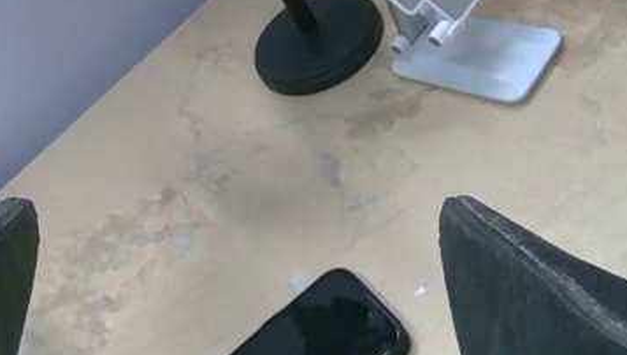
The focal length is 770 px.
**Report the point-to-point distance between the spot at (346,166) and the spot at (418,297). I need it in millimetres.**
123 millimetres.

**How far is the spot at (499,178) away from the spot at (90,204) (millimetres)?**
341 millimetres.

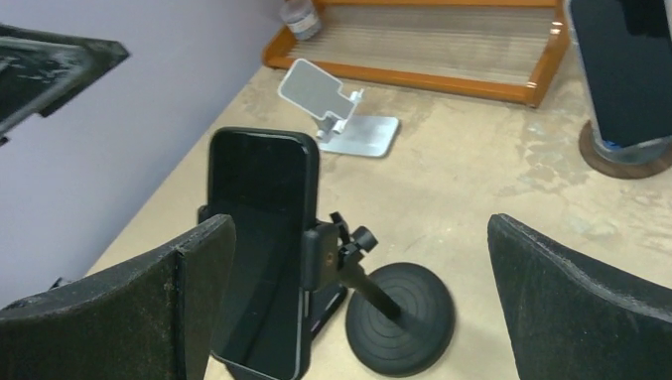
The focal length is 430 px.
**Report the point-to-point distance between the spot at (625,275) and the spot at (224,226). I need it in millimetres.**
111 millimetres.

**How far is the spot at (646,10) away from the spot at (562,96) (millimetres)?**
168 millimetres.

